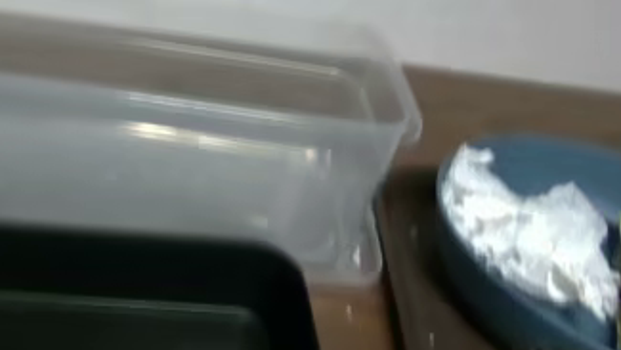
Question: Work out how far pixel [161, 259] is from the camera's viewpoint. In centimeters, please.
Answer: 29.9 centimeters.

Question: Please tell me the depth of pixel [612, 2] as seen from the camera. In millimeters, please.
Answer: 628 millimeters.

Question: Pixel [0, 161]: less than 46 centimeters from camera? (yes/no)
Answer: Yes.

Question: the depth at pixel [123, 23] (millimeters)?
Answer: 388 millimeters.

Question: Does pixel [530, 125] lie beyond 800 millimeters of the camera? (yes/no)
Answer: No.

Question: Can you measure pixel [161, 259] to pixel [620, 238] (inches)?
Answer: 11.5 inches.

